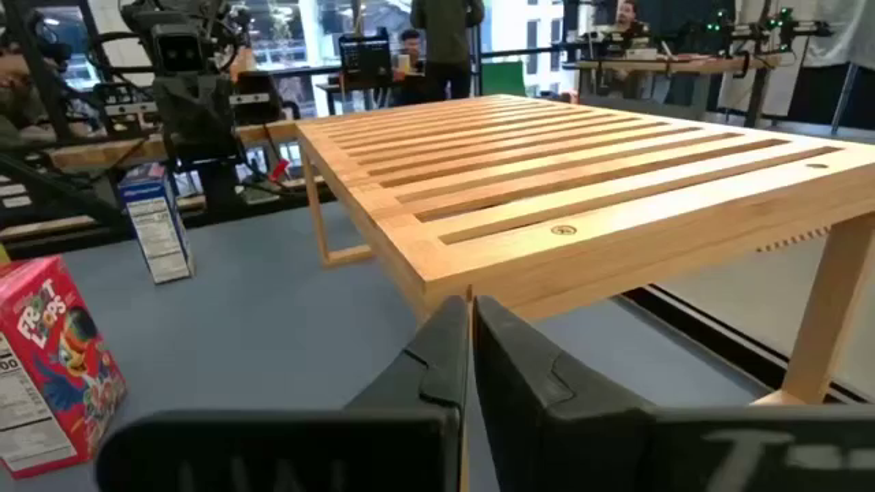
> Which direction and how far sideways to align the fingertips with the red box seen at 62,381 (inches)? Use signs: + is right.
-9.9
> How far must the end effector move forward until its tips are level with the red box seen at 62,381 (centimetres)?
13.8
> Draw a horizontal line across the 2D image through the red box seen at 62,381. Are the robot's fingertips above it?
yes
